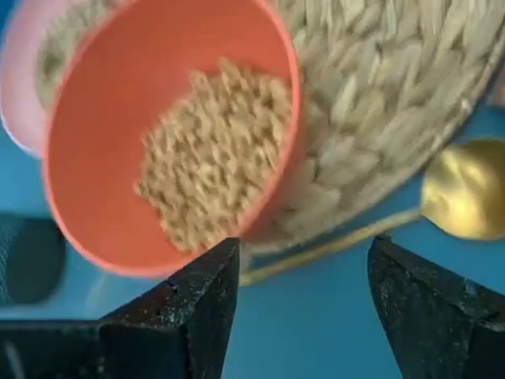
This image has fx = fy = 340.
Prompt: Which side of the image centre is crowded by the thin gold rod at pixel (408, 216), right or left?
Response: right

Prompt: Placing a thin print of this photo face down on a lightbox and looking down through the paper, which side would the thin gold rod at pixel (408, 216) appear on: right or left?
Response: left

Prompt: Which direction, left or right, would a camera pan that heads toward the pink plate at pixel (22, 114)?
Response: left

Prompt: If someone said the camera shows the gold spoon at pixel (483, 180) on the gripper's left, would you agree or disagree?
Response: disagree

